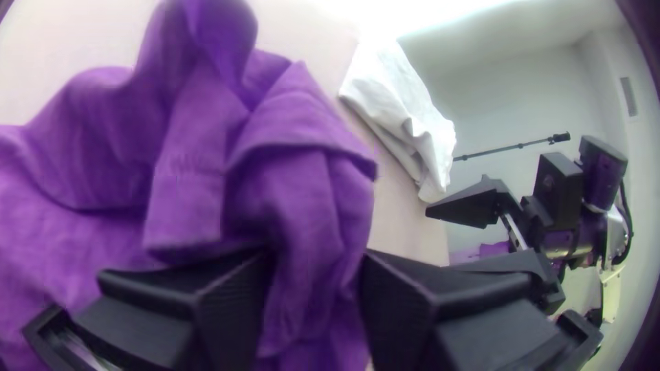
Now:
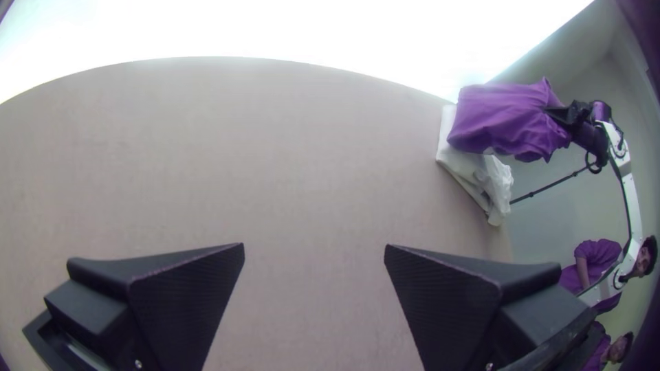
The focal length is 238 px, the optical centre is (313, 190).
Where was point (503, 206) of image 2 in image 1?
[443, 176]
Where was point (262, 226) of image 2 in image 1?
out of view
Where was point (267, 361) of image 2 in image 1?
out of view
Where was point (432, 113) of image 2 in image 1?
[347, 32]
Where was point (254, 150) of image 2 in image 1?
out of view
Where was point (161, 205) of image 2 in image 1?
out of view
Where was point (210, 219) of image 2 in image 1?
out of view
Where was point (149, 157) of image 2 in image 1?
out of view
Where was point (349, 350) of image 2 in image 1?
out of view
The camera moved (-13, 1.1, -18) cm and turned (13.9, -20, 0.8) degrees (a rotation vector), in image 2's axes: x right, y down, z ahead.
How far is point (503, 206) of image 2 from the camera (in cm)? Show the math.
Same point in image 1: (443, 176)
Lens distortion: too large to triangulate
Estimated depth ≈ 44.8 cm
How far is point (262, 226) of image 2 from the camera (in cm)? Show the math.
Same point in image 1: out of view, so can't triangulate
Estimated depth ≈ 25.0 cm
